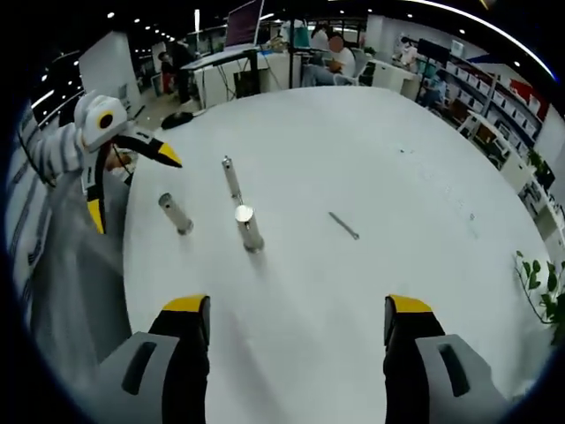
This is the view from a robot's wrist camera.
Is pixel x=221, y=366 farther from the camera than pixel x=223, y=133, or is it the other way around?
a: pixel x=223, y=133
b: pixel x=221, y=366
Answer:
a
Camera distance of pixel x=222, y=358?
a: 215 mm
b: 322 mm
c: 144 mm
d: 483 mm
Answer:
c
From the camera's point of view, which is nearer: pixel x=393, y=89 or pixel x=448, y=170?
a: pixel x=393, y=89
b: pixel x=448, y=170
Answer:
b
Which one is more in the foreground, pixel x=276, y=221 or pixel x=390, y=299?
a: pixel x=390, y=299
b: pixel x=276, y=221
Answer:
a
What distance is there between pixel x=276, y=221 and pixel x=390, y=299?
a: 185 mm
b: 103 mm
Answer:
a
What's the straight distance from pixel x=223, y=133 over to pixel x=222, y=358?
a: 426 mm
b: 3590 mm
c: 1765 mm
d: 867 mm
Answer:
a
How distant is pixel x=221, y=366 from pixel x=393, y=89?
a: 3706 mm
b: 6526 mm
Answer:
a
